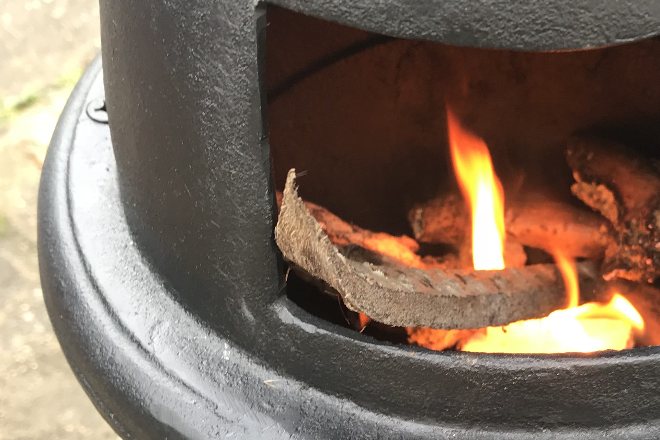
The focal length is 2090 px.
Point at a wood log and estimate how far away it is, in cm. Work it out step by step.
Position in the image: (408, 274)
Edge pixels: (275, 236), (546, 313)
Size in pixels = √((546 - 275)² + (313 - 236)²) = 282 px
Real size ≈ 9.4 cm
Distance from the camera = focal length × real size / size in pixels = 2090 × 9.4 / 282 = 69.7 cm
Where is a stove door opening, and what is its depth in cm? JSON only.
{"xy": [534, 183], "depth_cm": 82.2}
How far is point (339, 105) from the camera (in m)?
0.774
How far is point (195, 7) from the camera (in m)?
0.603
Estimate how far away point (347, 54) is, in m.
0.762
